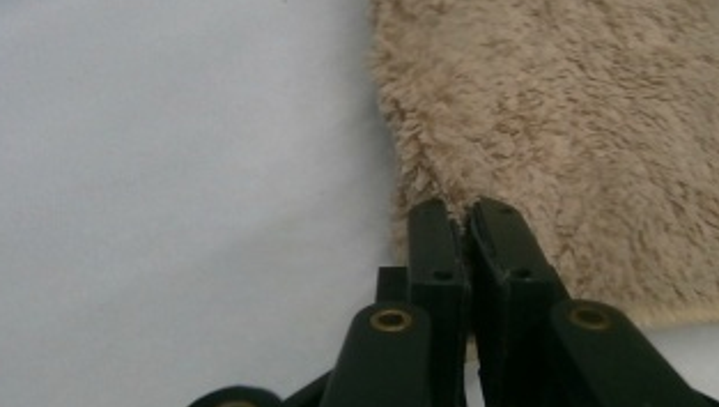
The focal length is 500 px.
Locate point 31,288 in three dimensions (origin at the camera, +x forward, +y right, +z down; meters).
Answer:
(0.109, -0.068, 0.018)

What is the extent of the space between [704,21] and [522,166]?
91 millimetres

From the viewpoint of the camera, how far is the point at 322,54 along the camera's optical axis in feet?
0.462

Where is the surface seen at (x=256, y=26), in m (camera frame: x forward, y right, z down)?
(0.141, -0.028, -0.049)

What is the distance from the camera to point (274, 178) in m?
0.126

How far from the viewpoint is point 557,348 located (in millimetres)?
64

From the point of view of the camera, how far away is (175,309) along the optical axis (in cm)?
11.2

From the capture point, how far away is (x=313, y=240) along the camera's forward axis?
0.399 ft

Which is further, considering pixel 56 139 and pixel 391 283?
pixel 56 139

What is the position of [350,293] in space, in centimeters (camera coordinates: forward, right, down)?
(11.8, -0.2, 2.1)

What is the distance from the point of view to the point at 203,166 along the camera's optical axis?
124 mm

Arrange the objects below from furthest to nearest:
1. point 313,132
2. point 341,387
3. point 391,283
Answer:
point 313,132, point 391,283, point 341,387

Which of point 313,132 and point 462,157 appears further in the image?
point 313,132

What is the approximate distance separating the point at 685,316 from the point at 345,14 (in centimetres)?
11.7

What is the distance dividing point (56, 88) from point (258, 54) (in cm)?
4.8

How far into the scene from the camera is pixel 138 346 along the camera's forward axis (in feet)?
0.355

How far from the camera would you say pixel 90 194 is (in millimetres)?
118

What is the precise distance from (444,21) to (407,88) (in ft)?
0.081

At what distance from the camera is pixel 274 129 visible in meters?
0.130

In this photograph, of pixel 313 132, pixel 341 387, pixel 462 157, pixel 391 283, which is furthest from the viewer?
pixel 313 132

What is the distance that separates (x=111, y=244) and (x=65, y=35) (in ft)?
0.185

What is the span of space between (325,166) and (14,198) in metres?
0.068

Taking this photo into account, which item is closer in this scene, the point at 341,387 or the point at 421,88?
the point at 341,387
